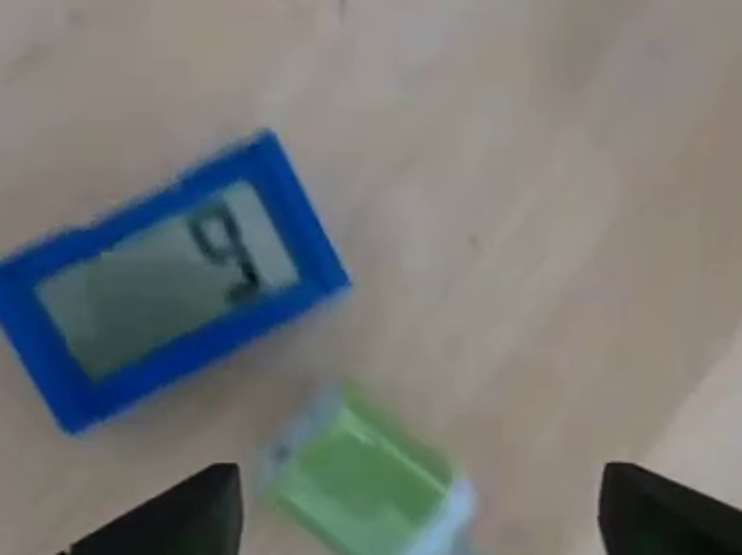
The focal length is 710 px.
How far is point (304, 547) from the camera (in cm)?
16.1
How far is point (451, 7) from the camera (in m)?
0.160
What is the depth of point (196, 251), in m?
0.140
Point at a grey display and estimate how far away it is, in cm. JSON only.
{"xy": [165, 284], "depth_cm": 13.9}
